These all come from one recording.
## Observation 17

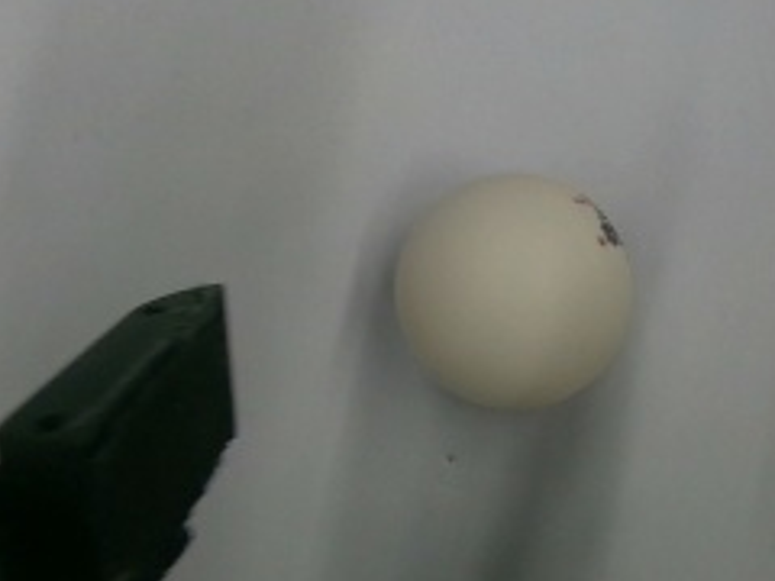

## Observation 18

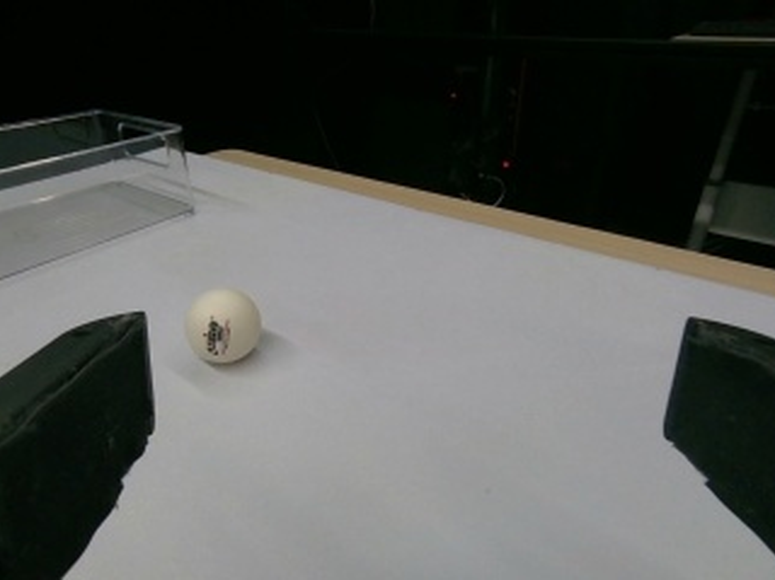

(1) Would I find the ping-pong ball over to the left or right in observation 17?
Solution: right
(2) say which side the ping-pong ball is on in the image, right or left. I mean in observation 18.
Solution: left
